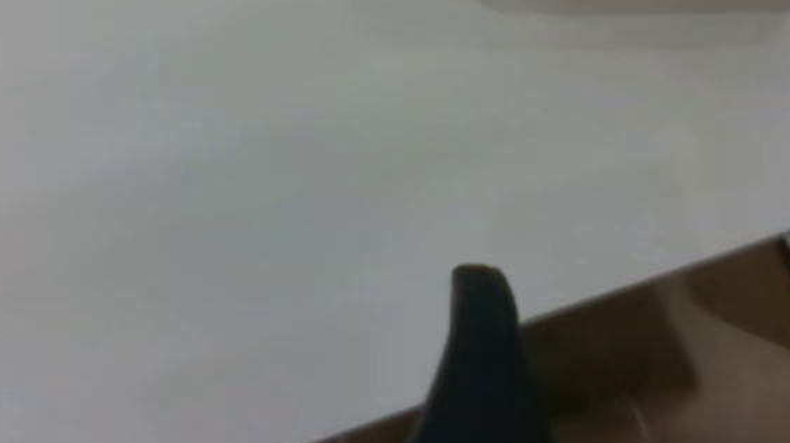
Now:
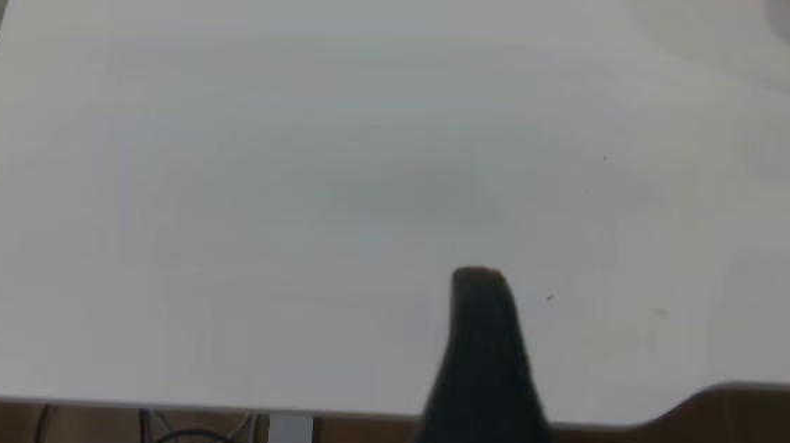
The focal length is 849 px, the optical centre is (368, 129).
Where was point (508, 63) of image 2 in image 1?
[254, 96]
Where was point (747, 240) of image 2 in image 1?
[500, 189]
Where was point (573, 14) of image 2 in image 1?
[299, 31]
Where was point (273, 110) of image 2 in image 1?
[40, 216]
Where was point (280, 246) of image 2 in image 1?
[89, 348]
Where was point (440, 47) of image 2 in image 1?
[186, 101]
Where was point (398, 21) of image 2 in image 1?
[138, 88]
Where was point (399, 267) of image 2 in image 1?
[210, 325]
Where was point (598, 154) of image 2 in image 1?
[358, 155]
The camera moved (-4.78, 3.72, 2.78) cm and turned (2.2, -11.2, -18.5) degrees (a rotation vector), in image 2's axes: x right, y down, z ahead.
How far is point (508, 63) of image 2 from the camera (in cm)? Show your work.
Same point in image 1: (254, 96)
Lens distortion: small
Corrected for the turn = (254, 96) rotated by (-2.2, 11.2, 18.5) degrees = (429, 121)
Disparity in x = 429 - 508 = -79 px
Pixels from centre = 429 - 368 = 61 px
Depth = (focal length * move right - pixels from centre * move ahead) / disparity = (849 * (-4.78) - 61 * 2.78) / (-79) = (-4058.22 - 169.58) / (-79) = -4227.8 / (-79) = 53.5 cm
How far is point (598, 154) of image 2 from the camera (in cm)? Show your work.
Same point in image 1: (358, 155)
Lens distortion: small
Corrected for the turn = (358, 155) rotated by (-2.2, 11.2, 18.5) degrees = (510, 210)
Disparity in x = 510 - 598 = -88 px
Pixels from centre = 510 - 368 = 142 px
Depth = (focal length * move right - pixels from centre * move ahead) / disparity = (849 * (-4.78) - 142 * 2.78) / (-88) = (-4058.22 - 394.76) / (-88) = -4452.98 / (-88) = 50.6 cm
